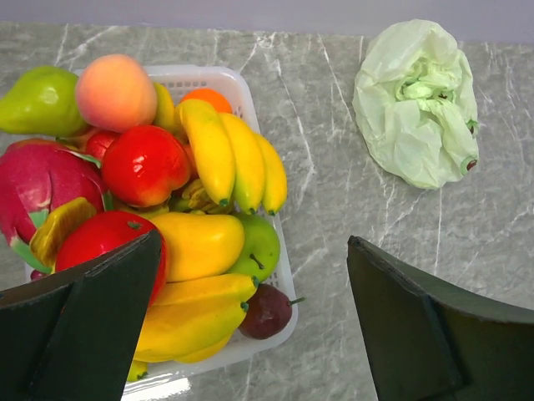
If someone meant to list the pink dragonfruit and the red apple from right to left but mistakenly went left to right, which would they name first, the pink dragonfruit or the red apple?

the pink dragonfruit

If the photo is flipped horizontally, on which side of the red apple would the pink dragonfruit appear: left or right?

right

